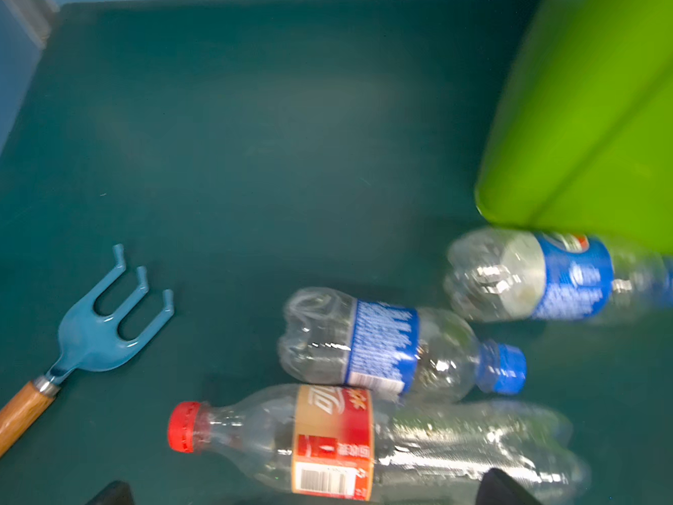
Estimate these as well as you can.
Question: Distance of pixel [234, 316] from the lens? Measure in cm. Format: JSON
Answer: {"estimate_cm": 26.9}

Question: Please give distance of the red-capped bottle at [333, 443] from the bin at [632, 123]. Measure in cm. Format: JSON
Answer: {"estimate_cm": 21.8}

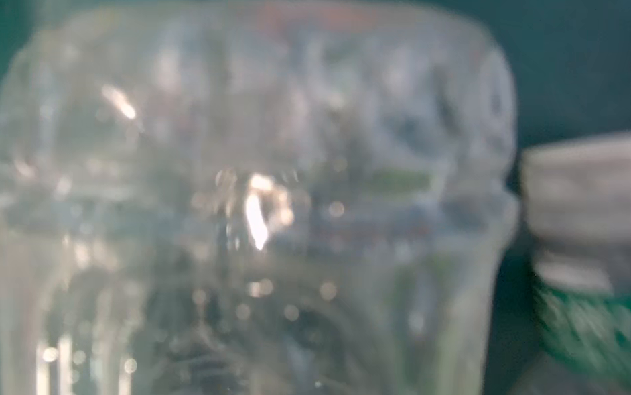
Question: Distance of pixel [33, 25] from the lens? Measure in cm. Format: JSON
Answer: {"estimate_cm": 10.2}

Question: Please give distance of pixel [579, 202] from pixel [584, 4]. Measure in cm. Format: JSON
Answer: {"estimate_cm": 5.5}

